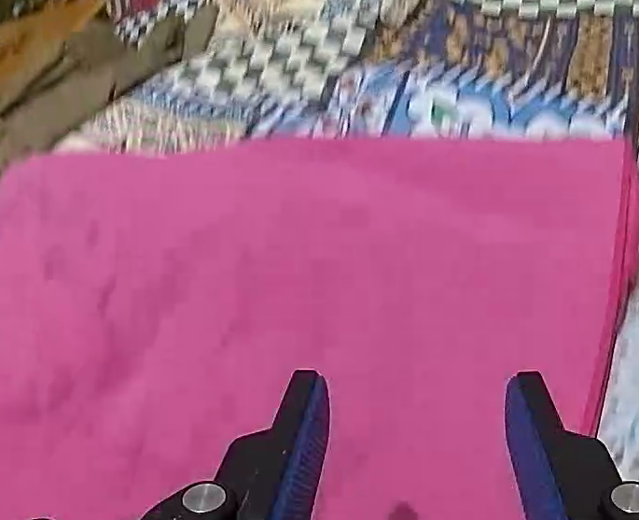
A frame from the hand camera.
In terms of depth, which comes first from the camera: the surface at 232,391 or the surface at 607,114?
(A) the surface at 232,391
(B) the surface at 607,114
A
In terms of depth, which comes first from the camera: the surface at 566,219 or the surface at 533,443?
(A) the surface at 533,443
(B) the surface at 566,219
A
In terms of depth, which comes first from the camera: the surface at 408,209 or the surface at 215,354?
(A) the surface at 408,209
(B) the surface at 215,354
B
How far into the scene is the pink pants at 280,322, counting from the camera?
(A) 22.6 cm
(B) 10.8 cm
A
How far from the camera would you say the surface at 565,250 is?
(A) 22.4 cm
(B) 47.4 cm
A
